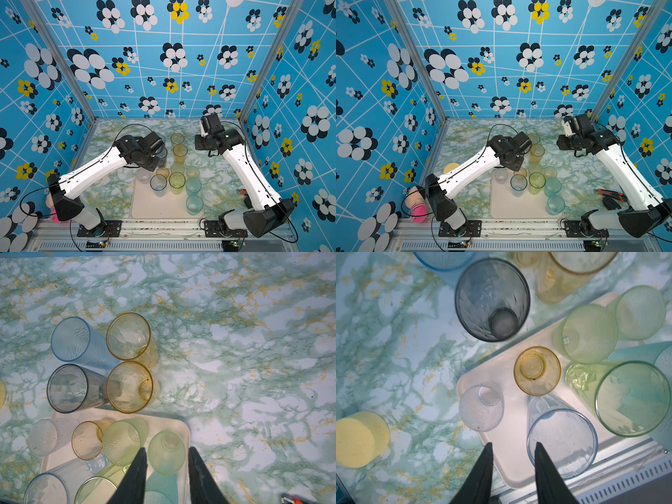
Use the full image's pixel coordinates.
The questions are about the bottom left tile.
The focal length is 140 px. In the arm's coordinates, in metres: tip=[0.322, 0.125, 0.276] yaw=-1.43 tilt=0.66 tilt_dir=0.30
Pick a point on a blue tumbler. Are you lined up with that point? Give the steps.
Blue tumbler: pixel (70, 339)
Going straight down, the gripper lands at: (177, 415)
Gap right in the picture: about -0.217 m
Gap up in the picture: about 0.154 m
Picture right, in the arm's axes = (cos(yaw), sin(yaw)) = (cos(-1.43), sin(-1.43)) = (0.140, -0.990)
Picture up, in the arm's axes = (-sin(yaw), cos(yaw)) = (0.990, 0.140)
Move = gap right * picture right + gap up * picture up = -0.217 * (0.140, -0.990) + 0.154 * (0.990, 0.140) = (0.122, 0.236) m
Target = tip + move = (0.322, 0.125) + (0.122, 0.236) = (0.444, 0.361) m
Distance to move = sqrt(0.122^2 + 0.236^2) = 0.266 m
Lined up (within 0.02 m)? 0.266 >= 0.02, so no
